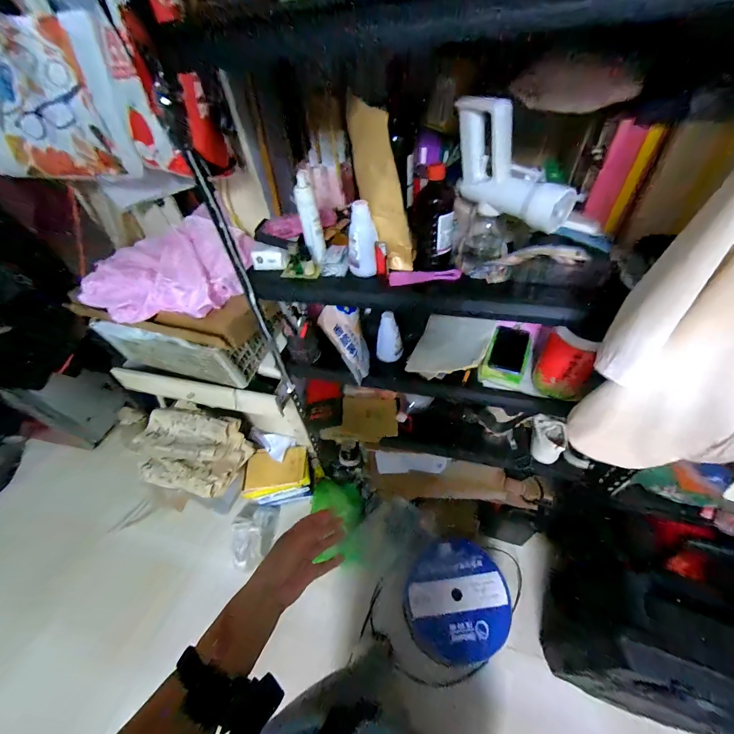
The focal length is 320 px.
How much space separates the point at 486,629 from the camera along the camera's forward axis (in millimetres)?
880

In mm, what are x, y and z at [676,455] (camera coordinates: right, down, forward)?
(461, 132, 479)

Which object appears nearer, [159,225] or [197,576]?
[159,225]

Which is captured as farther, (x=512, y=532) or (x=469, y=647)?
(x=512, y=532)

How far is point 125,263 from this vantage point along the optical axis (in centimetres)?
91.2

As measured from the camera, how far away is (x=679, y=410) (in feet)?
1.437

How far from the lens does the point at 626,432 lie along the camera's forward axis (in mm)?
492

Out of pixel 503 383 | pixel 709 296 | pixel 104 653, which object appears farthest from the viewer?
pixel 104 653

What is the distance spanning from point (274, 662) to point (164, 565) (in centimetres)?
51.6

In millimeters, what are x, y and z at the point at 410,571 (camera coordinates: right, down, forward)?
(147, 696, 1091)

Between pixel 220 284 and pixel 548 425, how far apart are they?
38.87 inches

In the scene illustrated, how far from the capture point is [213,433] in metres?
1.251

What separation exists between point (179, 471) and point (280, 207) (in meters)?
0.955

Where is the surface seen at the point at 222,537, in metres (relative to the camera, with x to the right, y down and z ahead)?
(-0.563, 0.668, 1.256)

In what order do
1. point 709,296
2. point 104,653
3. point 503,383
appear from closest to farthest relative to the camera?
point 709,296, point 503,383, point 104,653

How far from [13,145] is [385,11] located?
3.079 feet

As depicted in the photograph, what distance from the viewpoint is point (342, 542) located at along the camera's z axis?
1242mm

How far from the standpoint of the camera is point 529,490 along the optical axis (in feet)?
3.252

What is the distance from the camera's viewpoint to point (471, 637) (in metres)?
0.879

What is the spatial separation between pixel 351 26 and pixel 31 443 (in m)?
2.094

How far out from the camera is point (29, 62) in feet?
2.195

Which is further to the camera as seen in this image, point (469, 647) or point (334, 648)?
point (334, 648)

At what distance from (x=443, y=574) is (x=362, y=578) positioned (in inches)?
12.62
